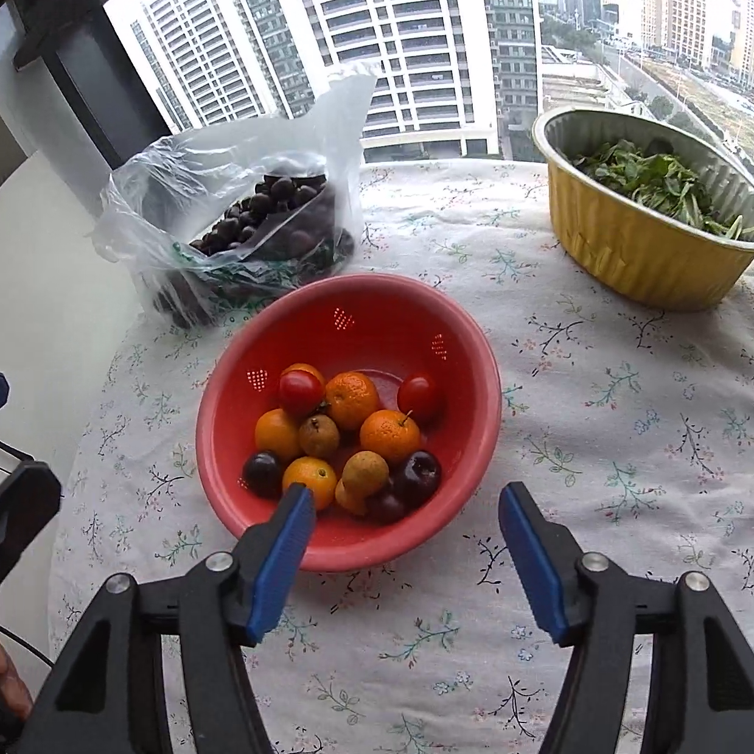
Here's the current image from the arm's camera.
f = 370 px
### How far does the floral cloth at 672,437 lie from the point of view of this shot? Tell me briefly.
The floral cloth at 672,437 sits about 0.216 m away.

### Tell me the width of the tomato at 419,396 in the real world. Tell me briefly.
0.031 m wide.

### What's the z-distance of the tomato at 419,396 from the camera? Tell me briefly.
Estimated at 0.239 m.

